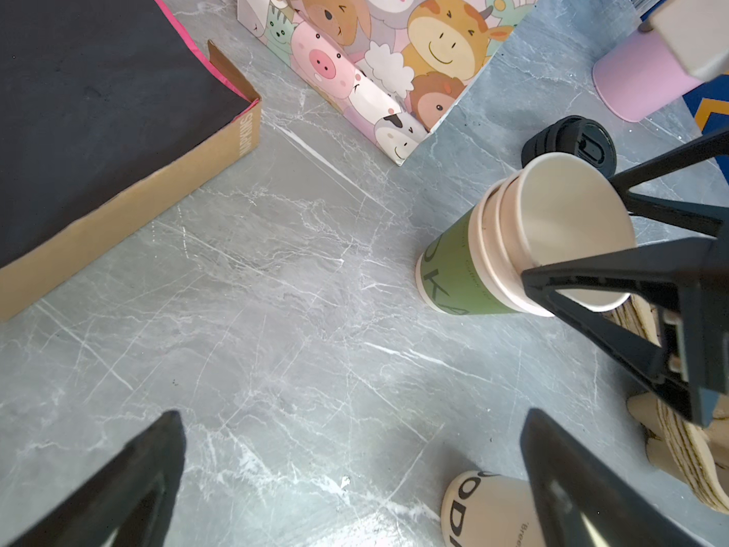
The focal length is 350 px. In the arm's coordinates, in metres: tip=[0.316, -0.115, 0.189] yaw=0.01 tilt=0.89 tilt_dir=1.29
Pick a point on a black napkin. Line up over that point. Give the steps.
Black napkin: pixel (23, 89)
Spot straight below the gripper: (277, 397)
Offset right in the image ~ -0.175 m
Offset up in the image ~ 0.172 m
Image right, in the arm's axes = (cos(yaw), sin(yaw)) = (cos(0.01), sin(0.01)) = (1.000, 0.010)
Image up, in the arm's axes = (-sin(yaw), cos(yaw)) = (-0.010, 1.000)
Move = offset right * image right + offset up * image up = -0.175 * (1.000, 0.010) + 0.172 * (-0.010, 1.000) = (-0.177, 0.170) m
Target = tip + move = (0.316, -0.115) + (-0.177, 0.170) = (0.139, 0.055) m
Length of the move = sqrt((-0.177)**2 + 0.170**2) = 0.245 m
Lined up to begin with (within 0.02 m)? 0.245 >= 0.02, so no
